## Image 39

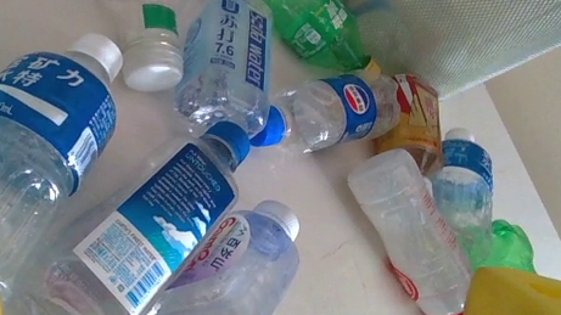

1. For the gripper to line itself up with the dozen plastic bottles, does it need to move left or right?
left
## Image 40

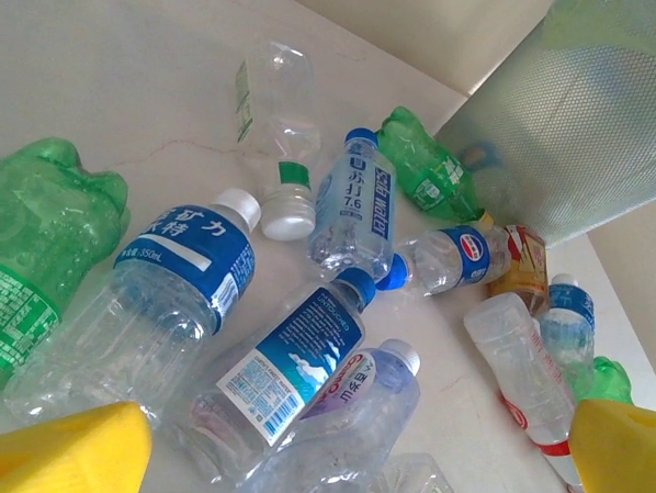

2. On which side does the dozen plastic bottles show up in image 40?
left
